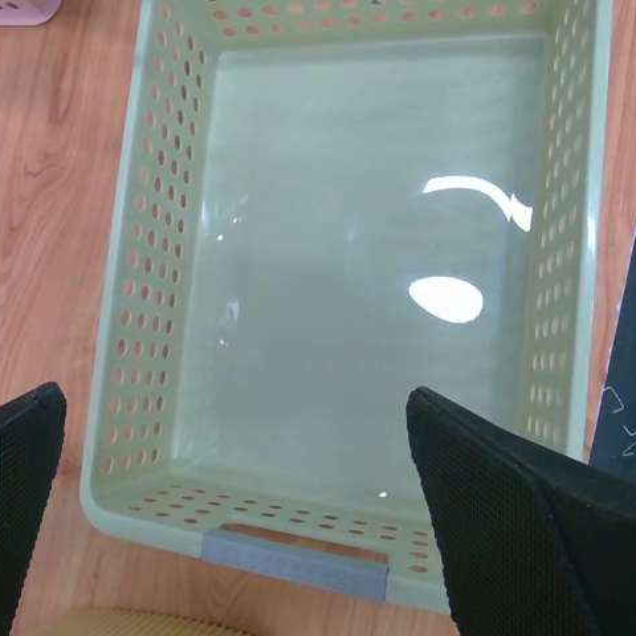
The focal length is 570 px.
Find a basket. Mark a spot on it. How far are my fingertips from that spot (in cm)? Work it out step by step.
Where the fingertips would meet: pixel (233, 395), depth ≈ 14.9 cm
Basket: pixel (353, 241), depth ≈ 32.7 cm
Ahead = object depth - fingertip depth = 32.7 - 14.9 = 17.8 cm
Right of the fingertips ≈ 6.7 cm
Down from the fingertips ≈ -6.5 cm
Distance = √(ahead² + right² + down²) = √(17.8² + 6.7² + (-6.5)²) = 20.1 cm
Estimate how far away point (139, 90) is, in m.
0.285
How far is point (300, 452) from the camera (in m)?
0.325
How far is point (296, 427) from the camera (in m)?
0.328
